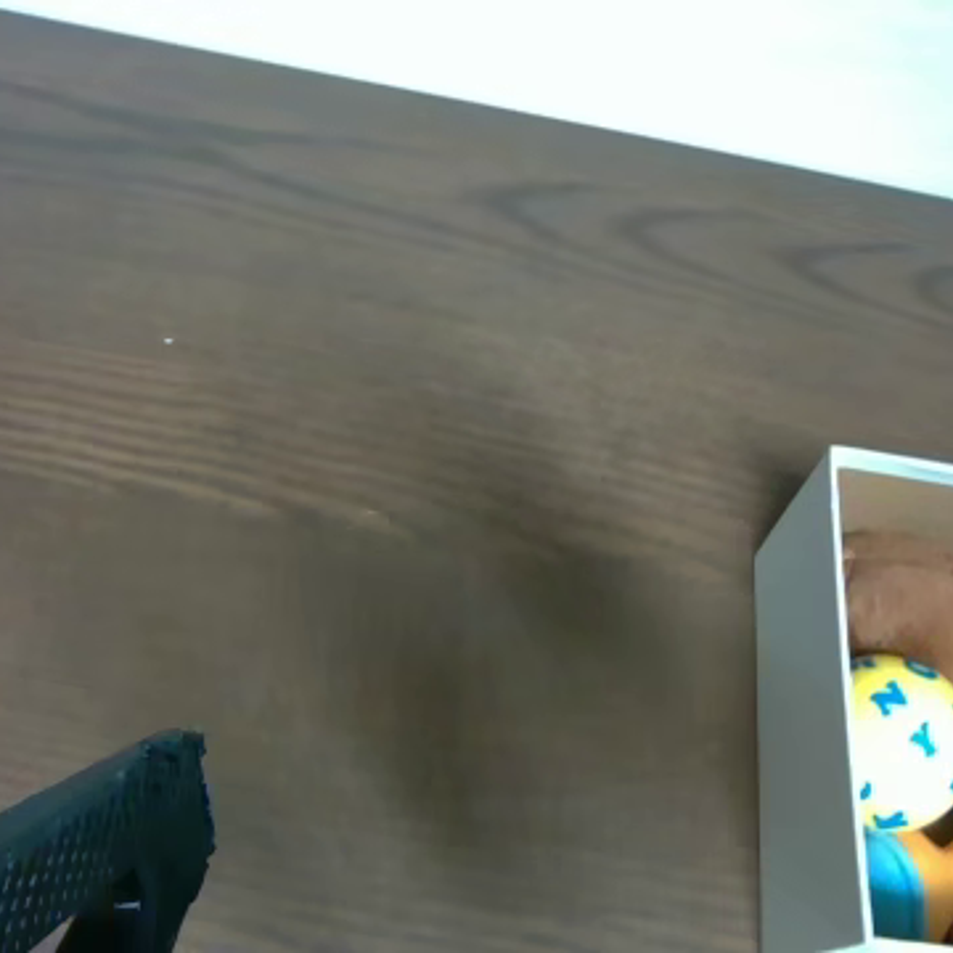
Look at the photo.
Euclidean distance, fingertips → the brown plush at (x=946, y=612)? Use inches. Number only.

11.2

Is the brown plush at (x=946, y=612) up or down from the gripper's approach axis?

down

